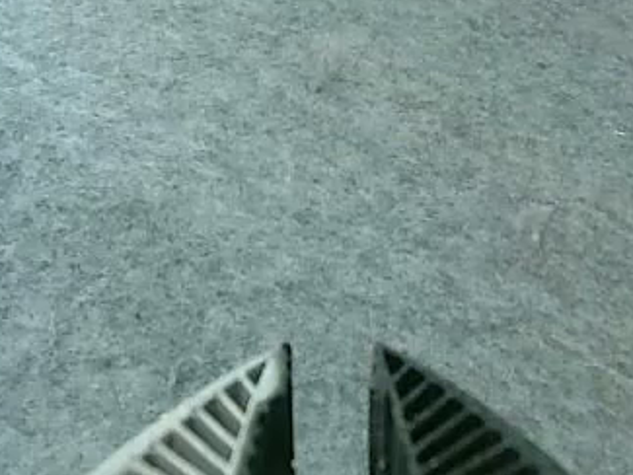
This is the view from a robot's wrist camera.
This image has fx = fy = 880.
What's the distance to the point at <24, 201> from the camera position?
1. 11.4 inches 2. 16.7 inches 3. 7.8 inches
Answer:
1
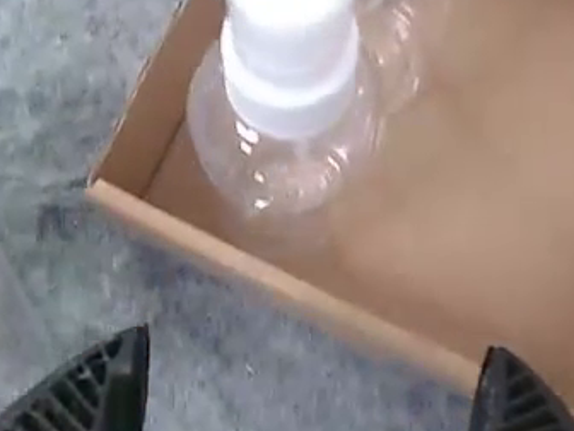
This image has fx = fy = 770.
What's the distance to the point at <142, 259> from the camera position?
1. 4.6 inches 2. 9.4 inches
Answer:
2
